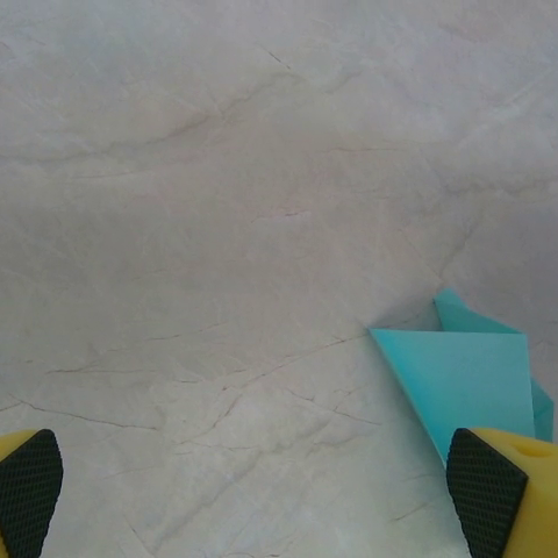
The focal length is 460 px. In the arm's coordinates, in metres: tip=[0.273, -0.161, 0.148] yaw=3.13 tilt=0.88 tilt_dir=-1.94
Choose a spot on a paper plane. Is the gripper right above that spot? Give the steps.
Paper plane: at (465, 372)
Spot straight below the gripper: (138, 450)
Gap right in the picture ~ 0.159 m
Gap up in the picture ~ 0.038 m
Picture right, in the arm's axes = (cos(yaw), sin(yaw)) = (cos(3.13), sin(3.13)) = (-1.000, 0.012)
Picture up, in the arm's axes = (-sin(yaw), cos(yaw)) = (-0.012, -1.000)
Move = gap right * picture right + gap up * picture up = 0.159 * (-1.000, 0.012) + 0.038 * (-0.012, -1.000) = (-0.159, -0.036) m
Target = tip + move = (0.273, -0.161) + (-0.159, -0.036) = (0.114, -0.197) m
Distance to move = sqrt((-0.159)**2 + (-0.036)**2) = 0.163 m
Lined up (within 0.02 m)? 0.163 >= 0.02, so no
